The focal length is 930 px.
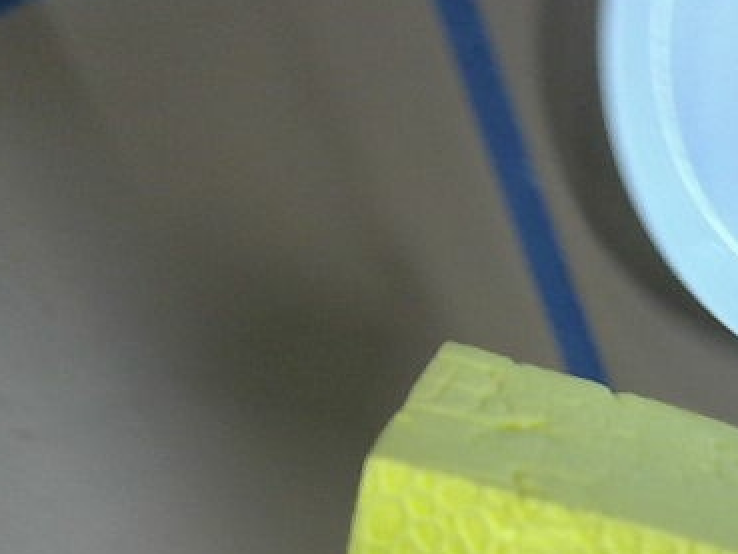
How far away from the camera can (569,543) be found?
0.358ft

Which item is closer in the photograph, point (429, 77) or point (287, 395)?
point (429, 77)

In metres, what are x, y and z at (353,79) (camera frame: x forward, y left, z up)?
(0.236, 0.004, 0.049)

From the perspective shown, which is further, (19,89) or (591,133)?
(19,89)

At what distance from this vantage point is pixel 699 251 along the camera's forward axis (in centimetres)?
21.8

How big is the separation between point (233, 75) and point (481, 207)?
0.07 m

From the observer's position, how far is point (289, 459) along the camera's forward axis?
264 mm

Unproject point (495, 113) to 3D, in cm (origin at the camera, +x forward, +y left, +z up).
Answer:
(23.1, -3.1, 4.1)

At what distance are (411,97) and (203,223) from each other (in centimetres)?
6.5

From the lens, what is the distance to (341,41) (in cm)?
23.5

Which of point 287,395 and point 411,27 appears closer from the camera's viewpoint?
point 411,27

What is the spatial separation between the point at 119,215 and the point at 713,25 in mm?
157

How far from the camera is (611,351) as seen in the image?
9.42 inches

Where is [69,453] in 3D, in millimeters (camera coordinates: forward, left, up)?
(277, 87, -52)

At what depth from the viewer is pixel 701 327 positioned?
0.765ft

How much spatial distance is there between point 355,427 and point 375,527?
0.14 metres

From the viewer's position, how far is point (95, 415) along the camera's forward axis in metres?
0.27

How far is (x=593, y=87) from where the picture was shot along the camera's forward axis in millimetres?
225

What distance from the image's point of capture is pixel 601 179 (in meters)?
0.23

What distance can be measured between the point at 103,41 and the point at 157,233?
1.94 inches
